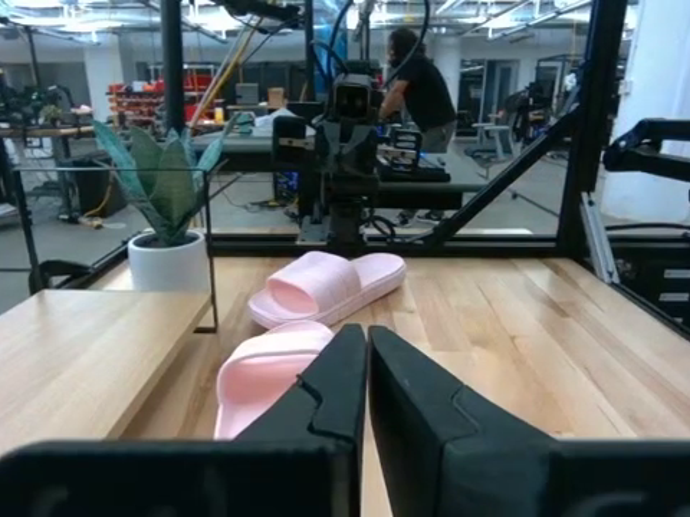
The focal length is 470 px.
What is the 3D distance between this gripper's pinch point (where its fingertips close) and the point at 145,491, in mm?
78

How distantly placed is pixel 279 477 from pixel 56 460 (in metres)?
0.02

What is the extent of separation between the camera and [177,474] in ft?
0.11

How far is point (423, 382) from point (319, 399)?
0.02 m

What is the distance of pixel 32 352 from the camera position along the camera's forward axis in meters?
0.32

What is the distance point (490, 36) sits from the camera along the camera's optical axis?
12.350ft

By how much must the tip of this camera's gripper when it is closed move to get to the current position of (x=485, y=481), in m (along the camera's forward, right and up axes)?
(-0.063, 0.009, -0.002)

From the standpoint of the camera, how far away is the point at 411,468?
7.0cm

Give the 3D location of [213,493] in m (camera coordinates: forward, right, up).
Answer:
(0.035, -0.010, -0.018)

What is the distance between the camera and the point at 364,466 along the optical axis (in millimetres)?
289

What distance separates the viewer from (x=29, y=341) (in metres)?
0.33

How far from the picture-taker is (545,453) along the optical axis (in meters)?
0.04

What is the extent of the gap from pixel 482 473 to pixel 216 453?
0.092ft

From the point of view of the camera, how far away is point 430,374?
0.08 meters

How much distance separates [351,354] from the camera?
87mm

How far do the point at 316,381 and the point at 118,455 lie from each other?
0.04m

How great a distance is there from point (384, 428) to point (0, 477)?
62 mm

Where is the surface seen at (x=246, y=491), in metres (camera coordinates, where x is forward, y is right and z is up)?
(0.035, -0.008, -0.018)

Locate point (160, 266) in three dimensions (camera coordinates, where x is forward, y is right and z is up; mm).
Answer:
(507, -205, -9)
